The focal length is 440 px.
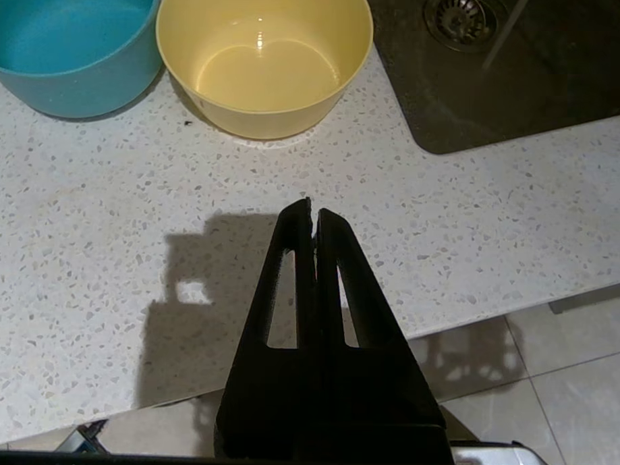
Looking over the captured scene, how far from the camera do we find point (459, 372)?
107.7cm

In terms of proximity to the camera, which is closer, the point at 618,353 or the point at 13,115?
the point at 13,115

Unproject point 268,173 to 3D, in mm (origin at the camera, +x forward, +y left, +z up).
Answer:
(273, 26, 37)

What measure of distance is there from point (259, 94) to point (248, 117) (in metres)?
0.056

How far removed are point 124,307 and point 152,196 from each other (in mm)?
70

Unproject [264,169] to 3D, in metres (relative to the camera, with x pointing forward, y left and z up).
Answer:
(0.274, 0.029, 0.040)

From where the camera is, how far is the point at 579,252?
0.281 metres

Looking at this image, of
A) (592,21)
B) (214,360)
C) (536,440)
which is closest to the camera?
(214,360)

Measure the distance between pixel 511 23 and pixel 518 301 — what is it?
0.208 meters

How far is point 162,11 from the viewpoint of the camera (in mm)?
251

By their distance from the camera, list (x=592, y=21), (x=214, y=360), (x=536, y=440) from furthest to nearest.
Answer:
(x=536, y=440) → (x=592, y=21) → (x=214, y=360)

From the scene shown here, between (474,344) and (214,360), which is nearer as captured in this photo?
(214,360)

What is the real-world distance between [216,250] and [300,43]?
0.515ft

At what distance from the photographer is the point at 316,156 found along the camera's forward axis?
10.90 inches

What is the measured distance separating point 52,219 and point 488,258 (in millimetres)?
266

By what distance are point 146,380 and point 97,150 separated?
147 millimetres

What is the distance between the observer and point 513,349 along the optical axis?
1114 mm

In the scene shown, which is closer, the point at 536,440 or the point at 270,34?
the point at 270,34

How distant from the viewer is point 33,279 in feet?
0.796

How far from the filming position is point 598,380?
112.2 cm

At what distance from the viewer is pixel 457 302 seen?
0.265 m

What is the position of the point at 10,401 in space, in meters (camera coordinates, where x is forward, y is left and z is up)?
(0.221, 0.163, -0.093)

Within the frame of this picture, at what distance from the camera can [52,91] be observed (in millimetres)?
235
